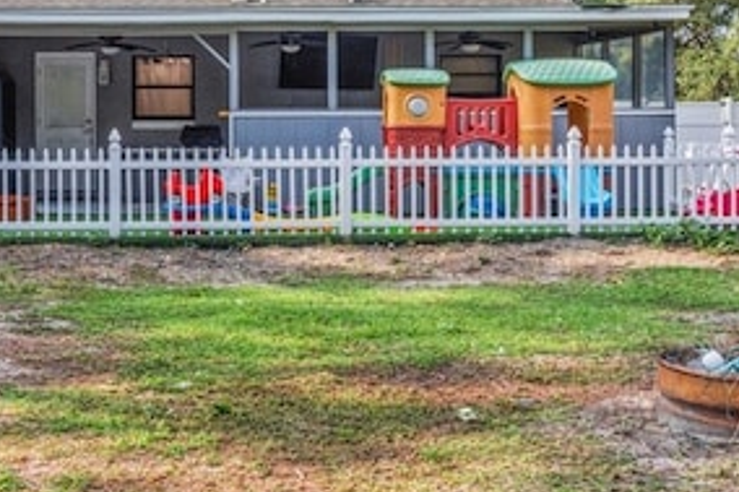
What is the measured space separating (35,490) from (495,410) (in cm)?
216

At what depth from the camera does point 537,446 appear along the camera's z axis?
4.45 meters

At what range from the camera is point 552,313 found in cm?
764

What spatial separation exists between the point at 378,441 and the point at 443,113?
8.64 metres

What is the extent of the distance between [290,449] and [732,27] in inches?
1125

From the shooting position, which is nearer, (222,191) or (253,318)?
(253,318)

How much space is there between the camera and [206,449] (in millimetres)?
4302

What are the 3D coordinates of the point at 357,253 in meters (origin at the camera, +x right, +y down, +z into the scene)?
(-0.13, 0.07, 10.68)

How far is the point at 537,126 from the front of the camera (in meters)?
12.8

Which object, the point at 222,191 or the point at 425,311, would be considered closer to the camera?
the point at 425,311

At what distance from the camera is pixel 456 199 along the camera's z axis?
465 inches

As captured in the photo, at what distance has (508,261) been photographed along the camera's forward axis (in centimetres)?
1027

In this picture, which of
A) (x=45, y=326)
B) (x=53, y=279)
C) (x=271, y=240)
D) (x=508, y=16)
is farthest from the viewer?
(x=508, y=16)

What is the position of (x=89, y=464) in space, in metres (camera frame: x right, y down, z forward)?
(-1.06, 0.83, 4.04)

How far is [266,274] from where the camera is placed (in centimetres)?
949

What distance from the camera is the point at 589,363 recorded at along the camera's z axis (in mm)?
6071

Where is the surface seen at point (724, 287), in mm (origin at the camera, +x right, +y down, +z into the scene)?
(2796, 311, 9037)

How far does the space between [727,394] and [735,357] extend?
0.32 m

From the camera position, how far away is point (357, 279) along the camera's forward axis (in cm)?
926

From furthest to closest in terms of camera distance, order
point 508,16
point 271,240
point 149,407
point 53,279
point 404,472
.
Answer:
point 508,16
point 271,240
point 53,279
point 149,407
point 404,472

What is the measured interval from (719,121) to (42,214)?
15604 mm

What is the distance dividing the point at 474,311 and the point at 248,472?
3894 mm

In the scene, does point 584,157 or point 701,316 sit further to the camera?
point 584,157
